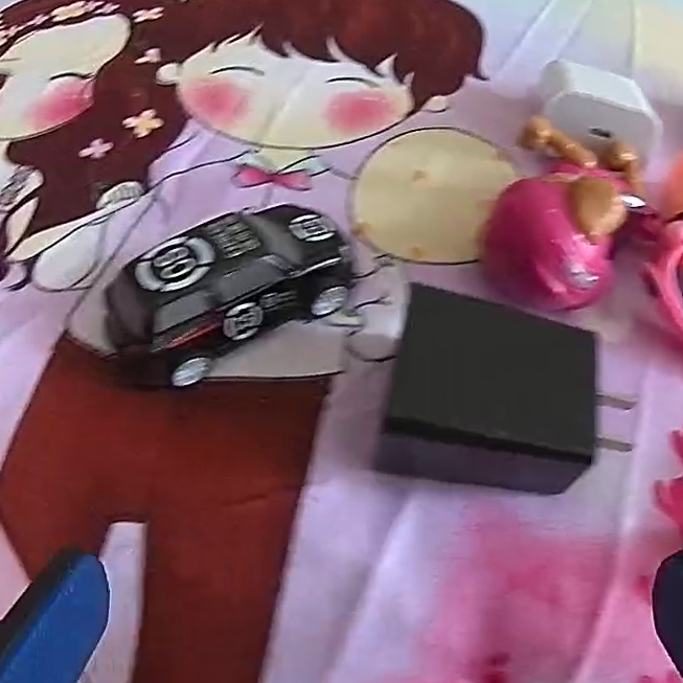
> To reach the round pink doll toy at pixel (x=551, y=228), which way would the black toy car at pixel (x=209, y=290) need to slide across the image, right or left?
Right
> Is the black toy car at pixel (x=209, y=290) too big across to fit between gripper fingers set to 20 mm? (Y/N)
Y
